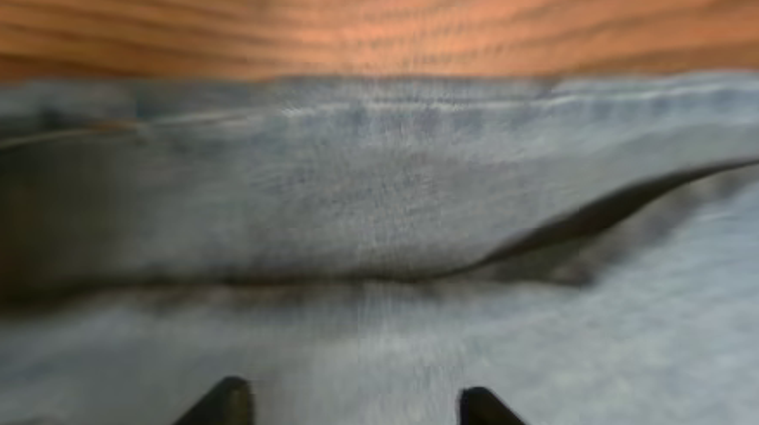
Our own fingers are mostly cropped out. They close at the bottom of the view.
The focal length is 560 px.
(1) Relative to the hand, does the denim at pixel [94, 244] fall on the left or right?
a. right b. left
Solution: b. left
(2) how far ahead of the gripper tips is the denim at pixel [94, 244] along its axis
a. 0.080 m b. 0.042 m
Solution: a. 0.080 m
